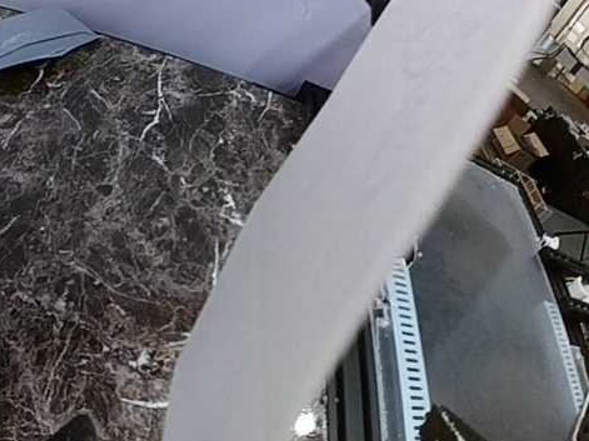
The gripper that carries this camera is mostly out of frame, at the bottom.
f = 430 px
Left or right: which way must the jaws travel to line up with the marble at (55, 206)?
Left.

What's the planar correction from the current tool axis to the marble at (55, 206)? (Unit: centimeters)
Left: 18.9 cm and down: 6.1 cm.

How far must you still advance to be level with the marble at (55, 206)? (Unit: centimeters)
28.2 cm.

